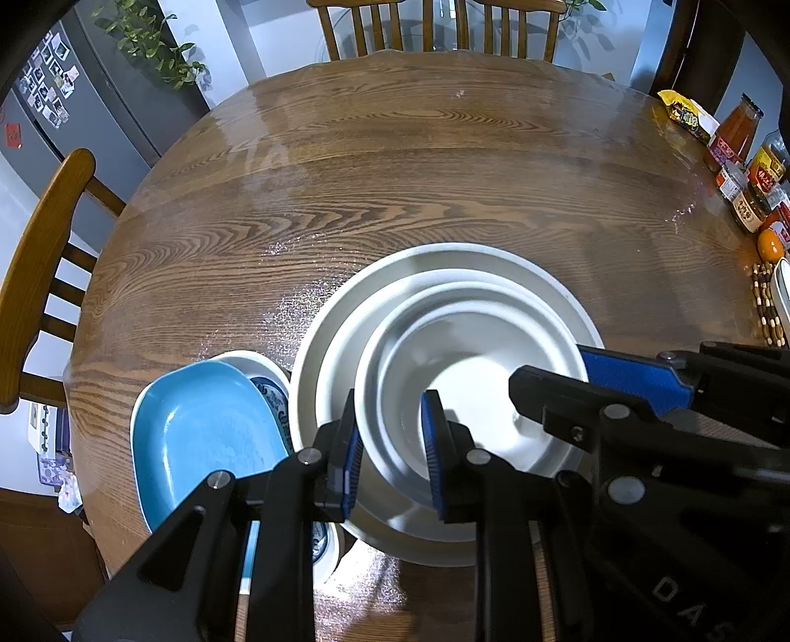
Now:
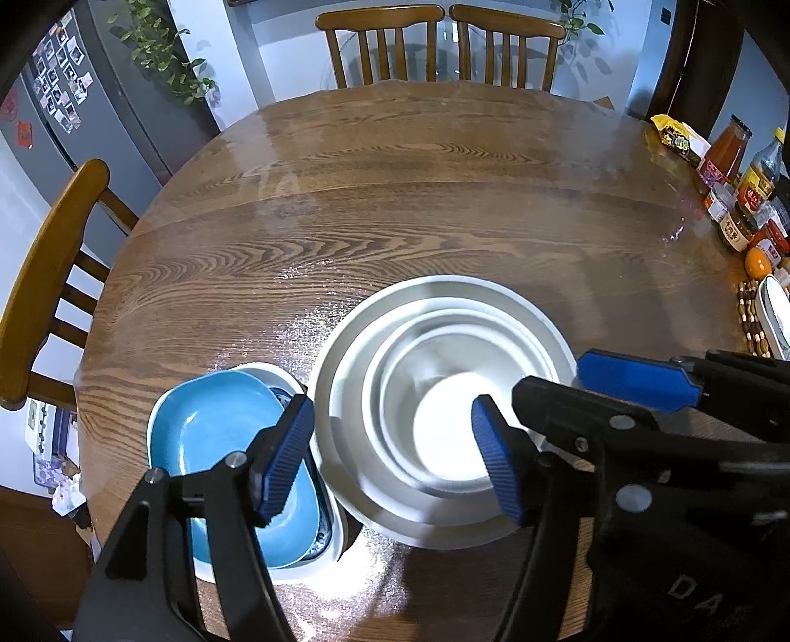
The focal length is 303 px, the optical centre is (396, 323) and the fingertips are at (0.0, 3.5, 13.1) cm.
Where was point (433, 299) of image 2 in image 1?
[438, 271]
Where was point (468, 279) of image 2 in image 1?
[478, 247]
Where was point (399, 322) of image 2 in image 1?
[397, 299]
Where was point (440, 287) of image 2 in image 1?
[446, 257]
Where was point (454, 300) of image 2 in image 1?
[464, 272]
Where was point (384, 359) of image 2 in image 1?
[383, 341]
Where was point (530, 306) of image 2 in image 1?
[552, 277]
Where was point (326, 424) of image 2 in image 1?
[313, 420]
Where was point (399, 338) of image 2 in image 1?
[399, 317]
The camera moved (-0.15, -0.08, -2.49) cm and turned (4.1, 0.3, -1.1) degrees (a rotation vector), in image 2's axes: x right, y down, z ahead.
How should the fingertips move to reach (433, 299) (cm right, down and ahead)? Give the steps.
In image 1: (438, 271)
Lens distortion: small
Corrected for the turn = (438, 271) rotated by (-4.1, -0.3, 1.1) degrees = (437, 294)
Disparity in y = 294 - 299 = -5 px, too small to triangulate
Estimated depth ~ 16.0 cm
Right of the camera = (x - centre x) * depth / focal length = (433 - 396) * 16.0 / 303 = 2.0 cm
Down from the camera = (y - centre y) * depth / focal length = (299 - 323) * 16.0 / 303 = -1.3 cm
Offset = (right, down, depth) - fingertips = (2.0, -1.3, 16.0) - (0.0, 3.5, 13.1) = (2.0, -4.8, 2.9) cm
Between the fingers? no
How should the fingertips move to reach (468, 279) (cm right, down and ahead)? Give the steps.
In image 1: (478, 247)
Lens distortion: small
Corrected for the turn = (478, 247) rotated by (-4.1, -0.3, 1.1) degrees = (476, 271)
Disparity in x = 476 - 468 = 8 px, too small to triangulate
Estimated depth ~ 16.3 cm
Right of the camera = (x - centre x) * depth / focal length = (468 - 396) * 16.3 / 303 = 3.9 cm
Down from the camera = (y - centre y) * depth / focal length = (279 - 323) * 16.3 / 303 = -2.4 cm
Offset = (right, down, depth) - fingertips = (3.9, -2.4, 16.3) - (0.0, 3.5, 13.1) = (3.9, -5.9, 3.2) cm
Between the fingers? no
